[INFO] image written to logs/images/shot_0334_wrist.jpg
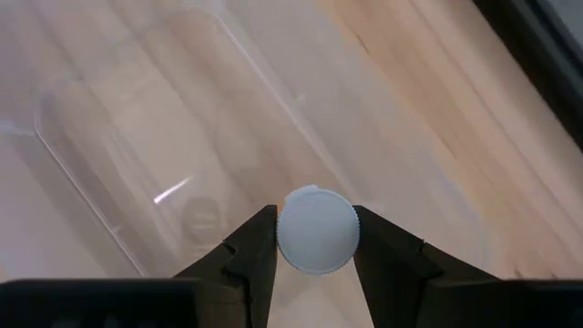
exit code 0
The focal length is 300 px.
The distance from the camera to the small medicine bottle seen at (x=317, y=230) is 98mm.
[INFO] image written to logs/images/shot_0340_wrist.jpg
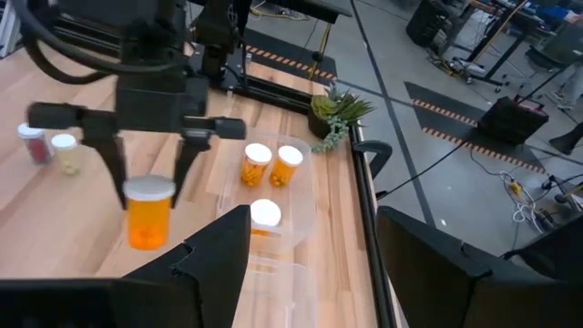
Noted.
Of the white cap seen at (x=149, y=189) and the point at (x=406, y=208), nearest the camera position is the white cap seen at (x=149, y=189).
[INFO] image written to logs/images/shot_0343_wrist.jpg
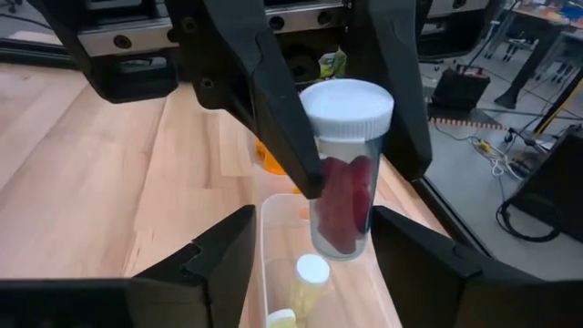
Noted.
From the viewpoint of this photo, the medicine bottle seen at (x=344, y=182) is 85mm away.
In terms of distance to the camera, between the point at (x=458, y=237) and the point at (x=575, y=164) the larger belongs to the point at (x=575, y=164).
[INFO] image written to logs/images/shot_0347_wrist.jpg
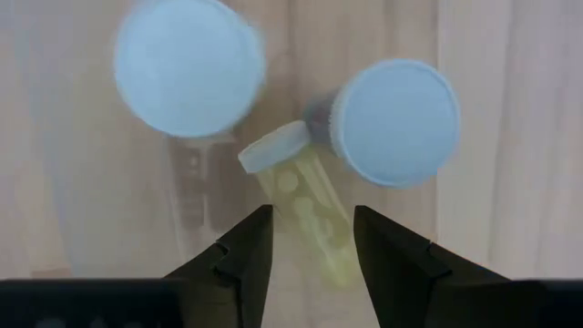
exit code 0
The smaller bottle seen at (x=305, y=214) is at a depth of 127mm.
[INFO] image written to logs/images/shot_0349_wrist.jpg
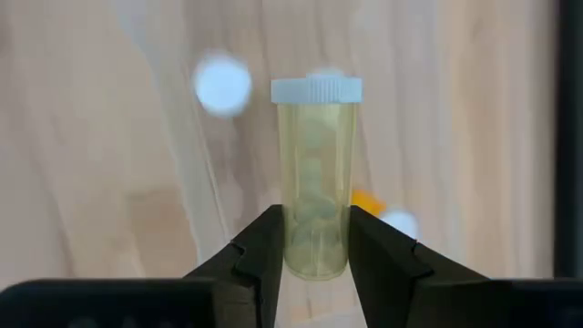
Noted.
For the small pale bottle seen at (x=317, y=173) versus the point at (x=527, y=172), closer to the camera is the small pale bottle seen at (x=317, y=173).
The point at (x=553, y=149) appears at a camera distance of 247mm.
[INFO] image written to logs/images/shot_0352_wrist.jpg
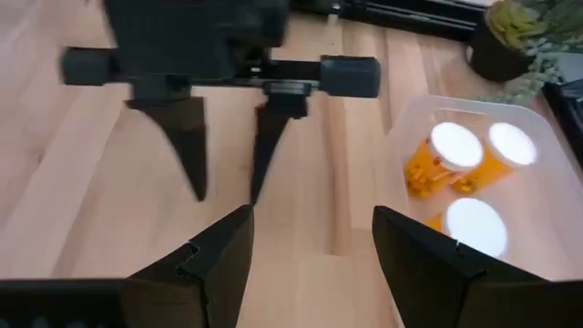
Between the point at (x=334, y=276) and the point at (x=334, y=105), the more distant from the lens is the point at (x=334, y=105).
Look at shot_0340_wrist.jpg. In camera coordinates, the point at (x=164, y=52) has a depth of 267mm.
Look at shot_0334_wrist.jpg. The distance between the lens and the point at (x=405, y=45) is 184mm.
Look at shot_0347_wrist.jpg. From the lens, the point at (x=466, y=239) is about 144mm away.
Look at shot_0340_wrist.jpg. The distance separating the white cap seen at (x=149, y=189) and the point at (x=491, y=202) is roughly 2614mm.
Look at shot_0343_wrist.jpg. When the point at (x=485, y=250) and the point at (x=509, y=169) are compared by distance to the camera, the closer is the point at (x=485, y=250).
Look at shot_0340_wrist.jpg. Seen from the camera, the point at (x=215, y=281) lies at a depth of 68mm.
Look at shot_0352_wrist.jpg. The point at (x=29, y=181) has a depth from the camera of 244mm.
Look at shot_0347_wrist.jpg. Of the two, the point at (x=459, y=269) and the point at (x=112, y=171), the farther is the point at (x=112, y=171).
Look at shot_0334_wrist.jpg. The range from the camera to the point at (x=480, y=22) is 189mm.
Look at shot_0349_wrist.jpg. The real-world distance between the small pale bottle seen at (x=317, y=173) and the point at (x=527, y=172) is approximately 251mm.
